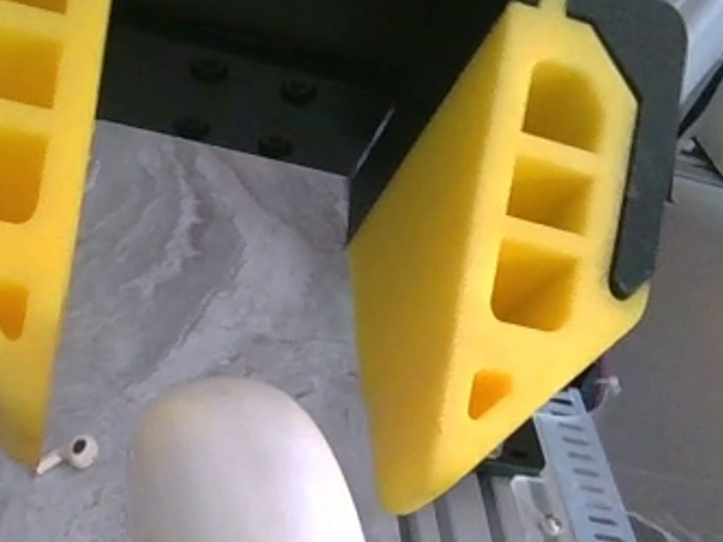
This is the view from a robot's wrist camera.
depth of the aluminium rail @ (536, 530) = 45 centimeters
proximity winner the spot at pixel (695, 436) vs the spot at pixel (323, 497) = the spot at pixel (323, 497)
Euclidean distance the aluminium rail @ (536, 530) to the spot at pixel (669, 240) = 38 centimeters
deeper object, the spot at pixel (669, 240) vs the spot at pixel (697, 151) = the spot at pixel (697, 151)
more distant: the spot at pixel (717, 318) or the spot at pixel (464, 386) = the spot at pixel (717, 318)
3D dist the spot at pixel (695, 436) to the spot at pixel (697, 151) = 41 centimeters
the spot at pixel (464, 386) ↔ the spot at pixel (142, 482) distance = 4 centimeters
